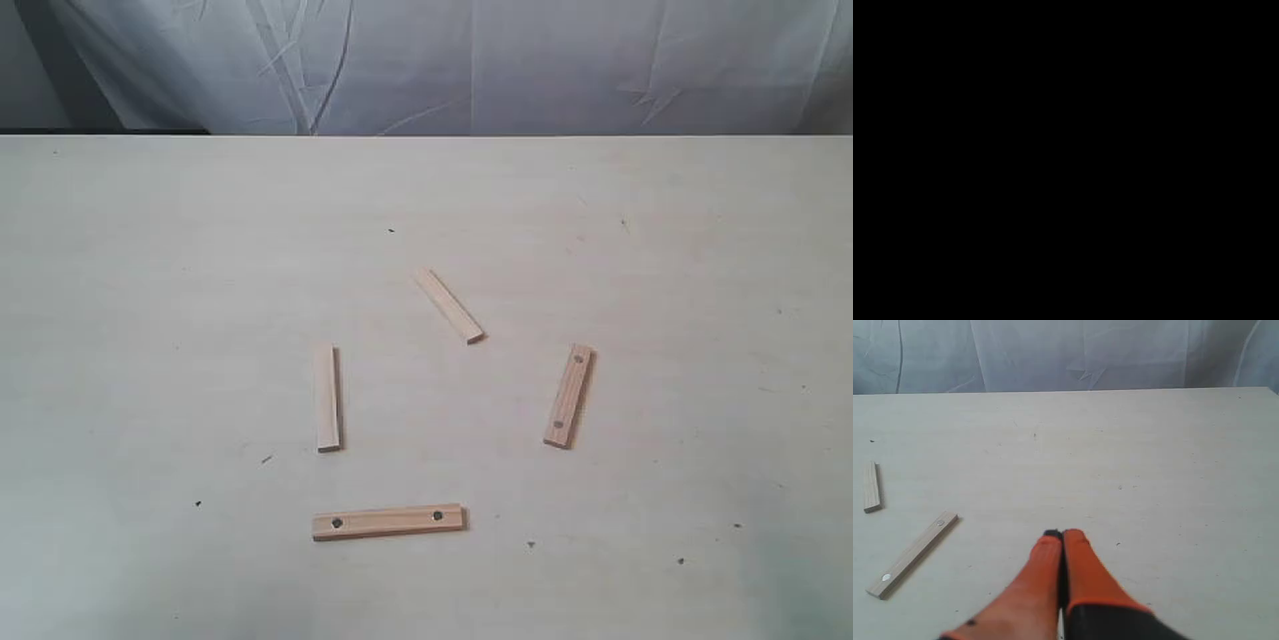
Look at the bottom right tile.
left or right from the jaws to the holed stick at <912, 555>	left
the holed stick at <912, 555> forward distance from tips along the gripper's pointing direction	0.18m
